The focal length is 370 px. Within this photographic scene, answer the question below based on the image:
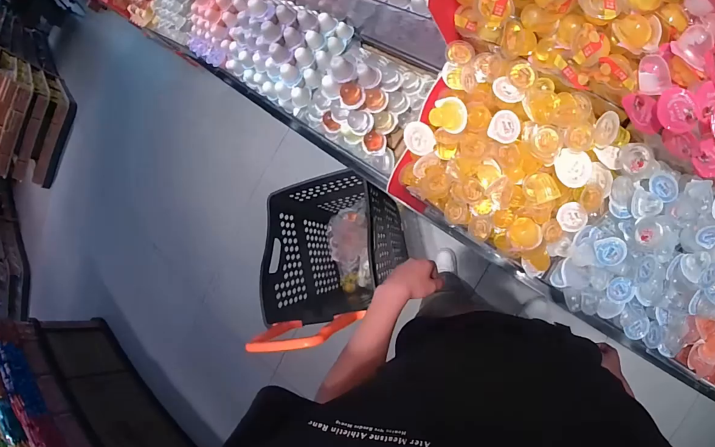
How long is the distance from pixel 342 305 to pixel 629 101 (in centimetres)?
135.4

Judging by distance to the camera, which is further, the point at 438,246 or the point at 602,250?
the point at 438,246

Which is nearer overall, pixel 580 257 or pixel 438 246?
pixel 580 257

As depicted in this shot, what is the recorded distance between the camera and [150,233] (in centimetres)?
190.4

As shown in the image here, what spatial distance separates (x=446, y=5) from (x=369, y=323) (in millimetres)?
473

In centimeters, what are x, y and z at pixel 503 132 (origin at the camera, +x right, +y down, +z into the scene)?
(20.5, -13.0, 48.8)

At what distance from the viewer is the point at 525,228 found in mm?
534

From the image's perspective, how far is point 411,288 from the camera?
0.590 meters

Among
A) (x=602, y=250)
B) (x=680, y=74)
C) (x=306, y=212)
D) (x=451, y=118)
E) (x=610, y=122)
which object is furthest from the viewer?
(x=306, y=212)

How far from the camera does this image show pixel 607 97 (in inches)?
15.46

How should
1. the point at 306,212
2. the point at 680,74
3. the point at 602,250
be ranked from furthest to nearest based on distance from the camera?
the point at 306,212
the point at 602,250
the point at 680,74

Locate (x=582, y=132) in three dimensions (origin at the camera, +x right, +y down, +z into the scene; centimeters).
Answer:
(30.3, -12.3, 42.9)

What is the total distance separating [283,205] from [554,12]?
3.628 feet

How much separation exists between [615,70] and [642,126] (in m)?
0.088

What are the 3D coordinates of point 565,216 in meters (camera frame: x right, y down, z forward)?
(0.313, -0.008, 0.504)

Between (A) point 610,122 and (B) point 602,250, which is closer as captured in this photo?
(A) point 610,122

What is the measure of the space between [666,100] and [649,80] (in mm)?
63

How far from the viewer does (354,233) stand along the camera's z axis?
57.61 inches

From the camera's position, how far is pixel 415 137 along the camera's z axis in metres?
0.598

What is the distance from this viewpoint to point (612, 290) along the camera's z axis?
18.71 inches

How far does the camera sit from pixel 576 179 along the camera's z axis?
46.0 centimetres

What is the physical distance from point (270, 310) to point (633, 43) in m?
1.116

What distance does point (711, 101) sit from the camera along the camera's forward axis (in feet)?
0.918
